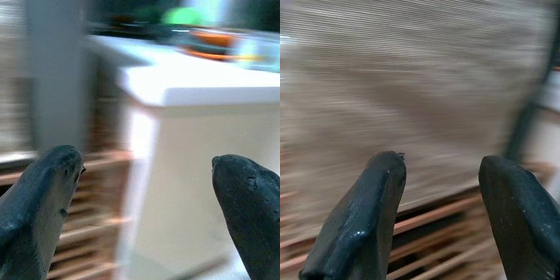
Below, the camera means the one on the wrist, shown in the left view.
Query: Determine whether the spot at pixel (58, 28) is positioned farther from the camera than the spot at pixel (177, 38). (Y/N)
Result: N.
Query: depth of the spot at pixel (254, 171)
[meters]
Result: 0.078
Query: What depth would a depth sensor at the camera report for the spot at pixel (0, 175), in meters?
Result: 0.324
Query: Between the spot at pixel (45, 119) and the spot at pixel (191, 33), what's closest to the camera?
Result: spot at pixel (45, 119)
Query: Tell me how far into the scene the spot at pixel (275, 220) sits, measured from the camera. [meters]
Result: 0.064
Query: How far are the spot at pixel (254, 171) and the spot at pixel (0, 175) from each other, in meters?
Result: 0.343
